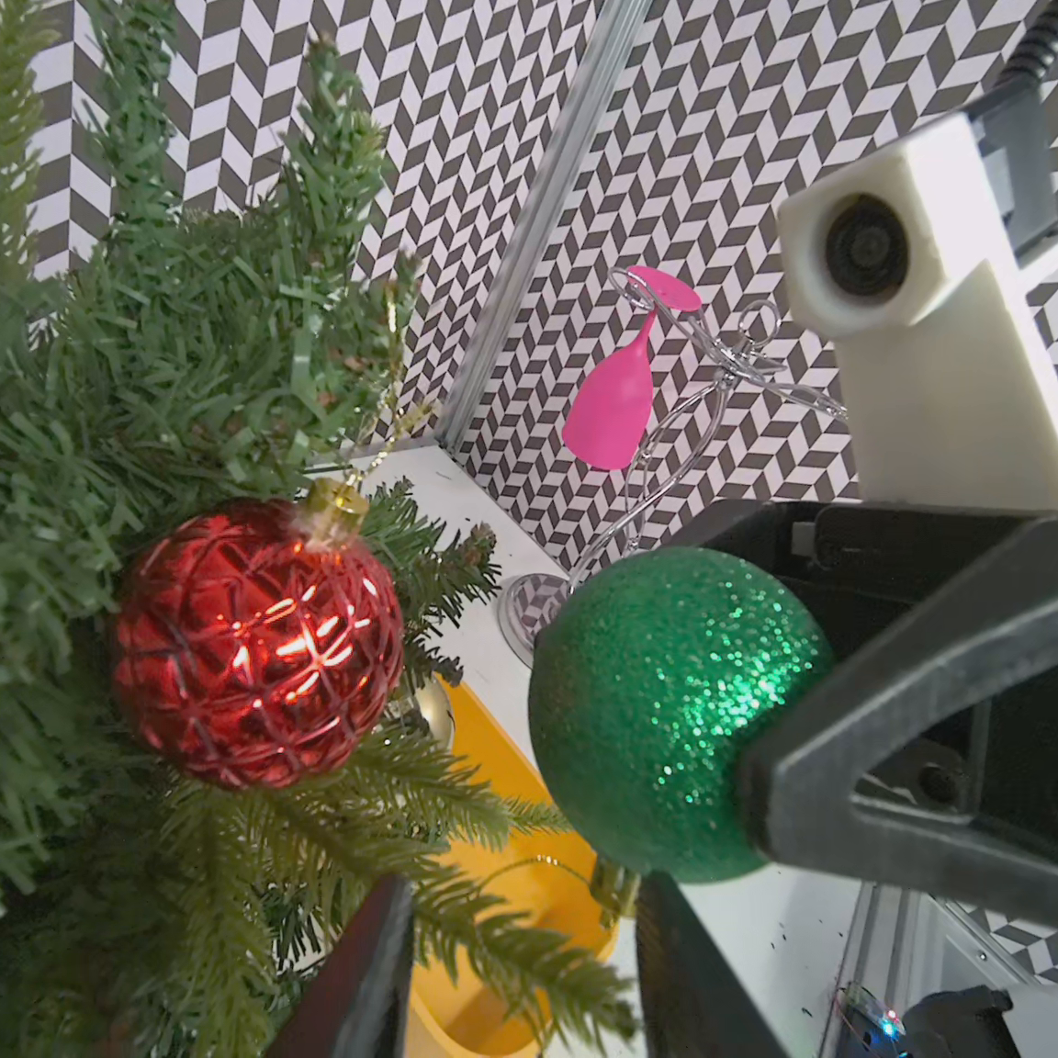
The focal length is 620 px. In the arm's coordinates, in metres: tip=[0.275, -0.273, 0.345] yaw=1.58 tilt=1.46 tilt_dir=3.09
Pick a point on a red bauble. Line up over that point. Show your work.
Red bauble: at (256, 631)
Going straight down, the gripper lands at: (428, 953)
Error right in the picture ≈ -0.045 m
Error up in the picture ≈ 0.027 m
Picture right, in the arm's axes = (cos(yaw), sin(yaw)) = (cos(1.58), sin(1.58)) = (-0.009, 1.000)
Picture up, in the arm's axes = (-sin(yaw), cos(yaw)) = (-1.000, -0.009)
Move = error right * picture right + error up * picture up = -0.045 * (-0.009, 1.000) + 0.027 * (-1.000, -0.009) = (-0.027, -0.045) m
New position = tip + move = (0.275, -0.273) + (-0.027, -0.045) = (0.248, -0.318) m
Distance to move = sqrt((-0.027)^2 + (-0.045)^2) = 0.052 m
Lined up before the move (within 0.02 m)? 0.052 >= 0.02, so no
